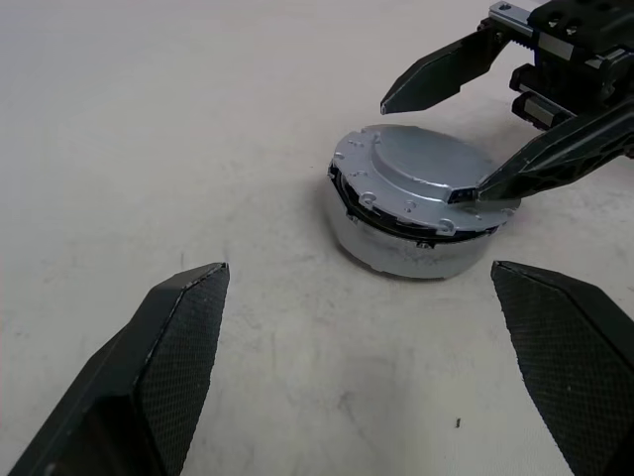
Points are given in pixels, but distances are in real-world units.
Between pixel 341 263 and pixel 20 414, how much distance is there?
0.441 feet

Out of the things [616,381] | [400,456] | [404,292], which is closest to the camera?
[616,381]

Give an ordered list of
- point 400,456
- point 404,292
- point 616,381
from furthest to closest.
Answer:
point 404,292 > point 400,456 > point 616,381

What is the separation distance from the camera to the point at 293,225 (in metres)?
0.202

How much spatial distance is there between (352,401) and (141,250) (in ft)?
0.389

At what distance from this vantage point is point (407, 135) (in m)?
0.189

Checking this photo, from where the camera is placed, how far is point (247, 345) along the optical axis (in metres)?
0.156

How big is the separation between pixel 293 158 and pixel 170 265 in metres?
0.101

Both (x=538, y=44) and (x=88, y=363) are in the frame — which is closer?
(x=88, y=363)

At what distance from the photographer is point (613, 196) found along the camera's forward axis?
0.224 meters

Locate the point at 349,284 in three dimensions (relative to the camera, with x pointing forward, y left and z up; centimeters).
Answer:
(17.9, -1.5, -2.0)

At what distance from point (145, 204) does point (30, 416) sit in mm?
110

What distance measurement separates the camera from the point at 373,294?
175 mm

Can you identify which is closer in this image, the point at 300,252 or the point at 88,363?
the point at 88,363

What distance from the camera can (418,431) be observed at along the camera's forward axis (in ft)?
0.444

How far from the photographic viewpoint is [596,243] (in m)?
0.198

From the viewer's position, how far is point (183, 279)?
84 millimetres

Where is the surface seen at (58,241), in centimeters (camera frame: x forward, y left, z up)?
(18.6, 12.3, 0.0)

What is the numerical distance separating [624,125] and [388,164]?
8.6cm

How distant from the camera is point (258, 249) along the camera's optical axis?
19.1 centimetres

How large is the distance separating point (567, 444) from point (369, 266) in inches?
4.65

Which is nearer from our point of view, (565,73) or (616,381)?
(616,381)

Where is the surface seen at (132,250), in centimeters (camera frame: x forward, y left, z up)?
(18.5, 8.7, -0.5)
